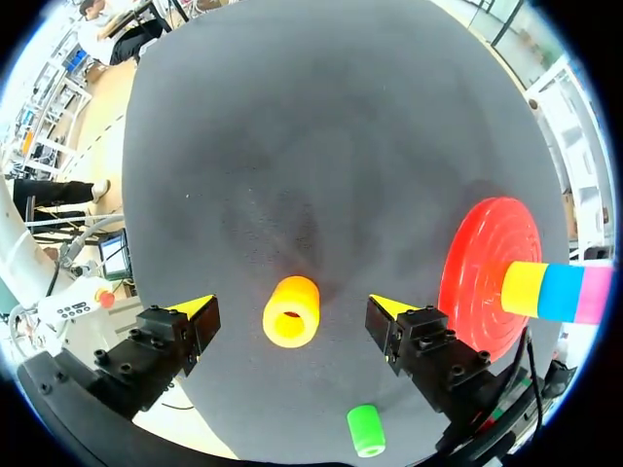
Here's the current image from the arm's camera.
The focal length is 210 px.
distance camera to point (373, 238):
13.7 cm
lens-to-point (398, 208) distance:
13.7 cm
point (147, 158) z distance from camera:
15.9 cm
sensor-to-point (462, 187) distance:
13.3 cm
